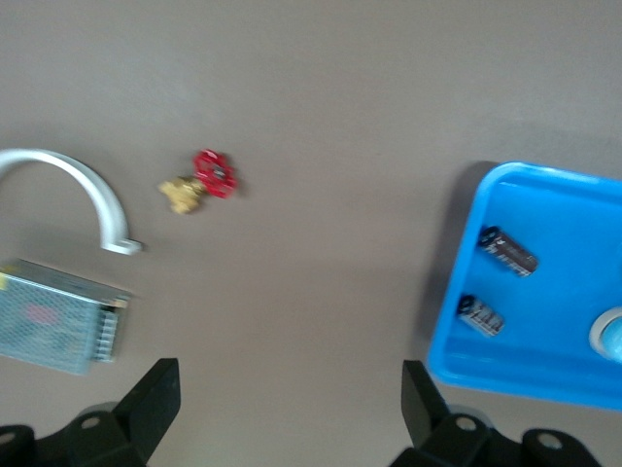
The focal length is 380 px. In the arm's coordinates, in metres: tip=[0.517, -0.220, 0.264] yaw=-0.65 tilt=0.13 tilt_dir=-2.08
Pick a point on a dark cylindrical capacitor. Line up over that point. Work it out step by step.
Dark cylindrical capacitor: at (493, 240)
Where the gripper would land: (300, 240)
Gap right in the picture ≈ 0.205 m
Gap up in the picture ≈ 0.001 m
Picture right, in the arm's axes = (cos(yaw), sin(yaw)) = (cos(-0.65), sin(-0.65)) = (0.796, -0.605)
Picture up, in the arm's axes = (-sin(yaw), cos(yaw)) = (0.605, 0.796)
Move = gap right × picture right + gap up × picture up = 0.205 × (0.796, -0.605) + 0.001 × (0.605, 0.796) = (0.164, -0.123) m
New position = tip + move = (0.517, -0.220) + (0.164, -0.123) = (0.681, -0.343) m
Distance to move = √(0.164² + (-0.123)²) = 0.205 m
Lined up before the move (within 0.02 m)? 0.205 ≥ 0.02, so no
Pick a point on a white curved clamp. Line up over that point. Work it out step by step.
White curved clamp: at (113, 226)
Where the gripper would land: (300, 240)
Gap right in the picture ≈ -0.199 m
Gap up in the picture ≈ 0.024 m
Picture right, in the arm's axes = (cos(yaw), sin(yaw)) = (cos(-0.65), sin(-0.65)) = (0.796, -0.605)
Picture up, in the arm's axes = (-sin(yaw), cos(yaw)) = (0.605, 0.796)
Move = gap right × picture right + gap up × picture up = -0.199 × (0.796, -0.605) + 0.024 × (0.605, 0.796) = (-0.144, 0.139) m
New position = tip + move = (0.517, -0.220) + (-0.144, 0.139) = (0.373, -0.081) m
Distance to move = √((-0.144)² + 0.139²) = 0.200 m
Lined up before the move (within 0.02 m)? 0.200 ≥ 0.02, so no
